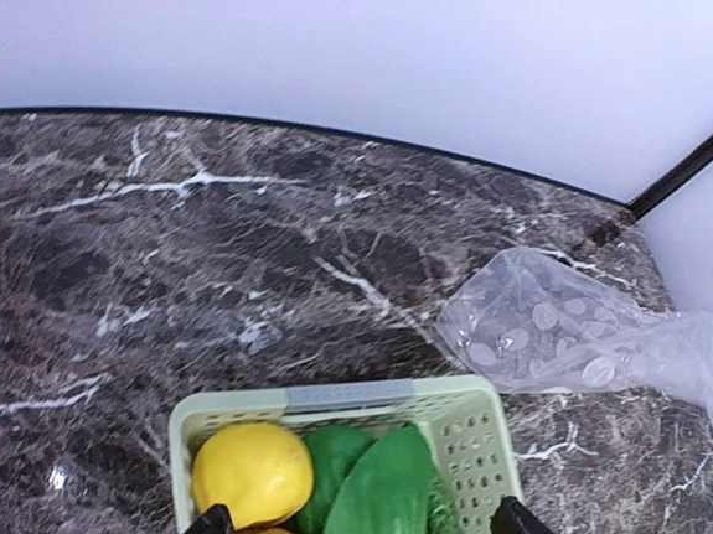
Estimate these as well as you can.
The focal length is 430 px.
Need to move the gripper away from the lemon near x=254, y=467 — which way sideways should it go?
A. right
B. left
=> A. right
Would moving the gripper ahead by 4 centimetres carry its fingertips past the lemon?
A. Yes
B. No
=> B. No
